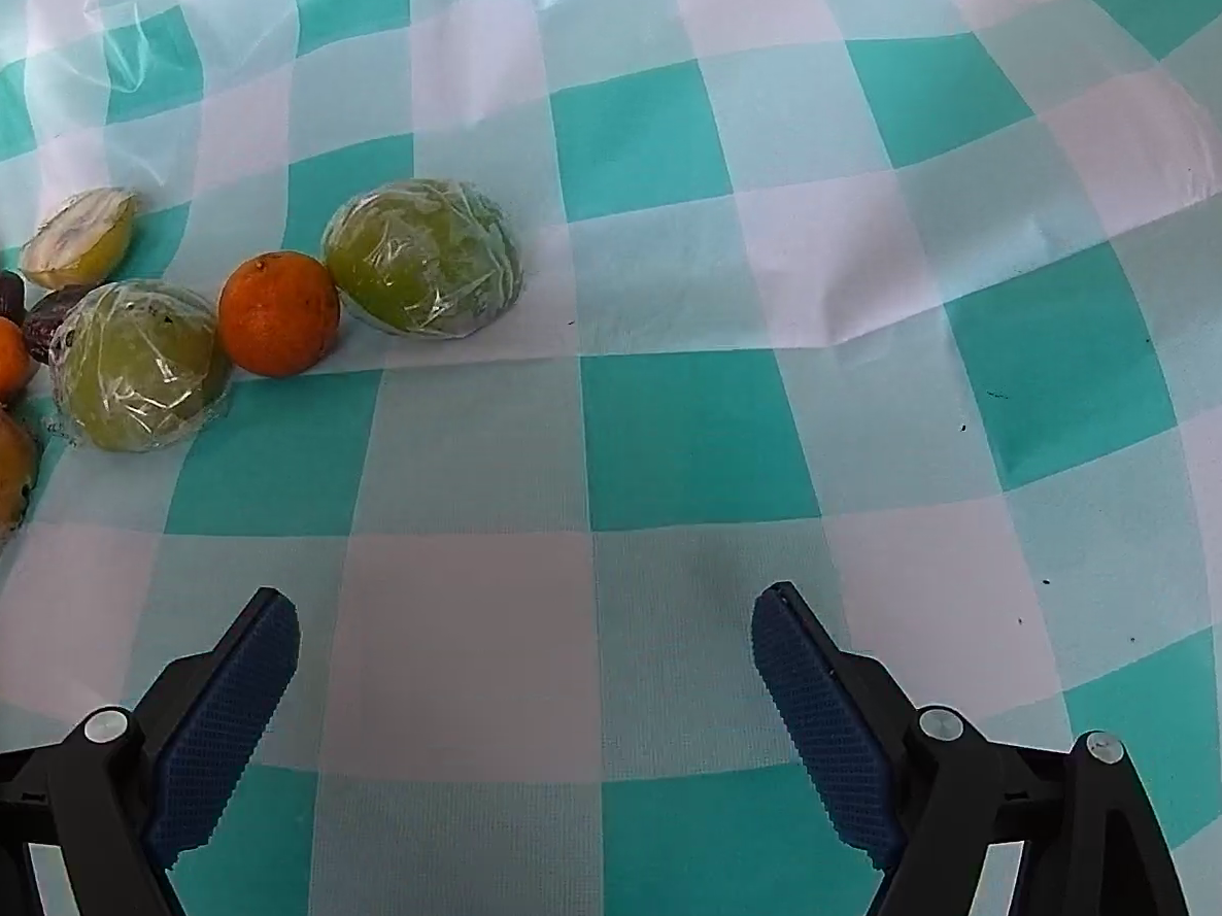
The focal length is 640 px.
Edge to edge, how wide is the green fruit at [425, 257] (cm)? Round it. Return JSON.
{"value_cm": 5}
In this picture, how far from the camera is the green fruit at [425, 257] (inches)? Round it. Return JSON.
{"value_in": 7}
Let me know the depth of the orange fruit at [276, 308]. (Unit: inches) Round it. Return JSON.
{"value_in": 7}
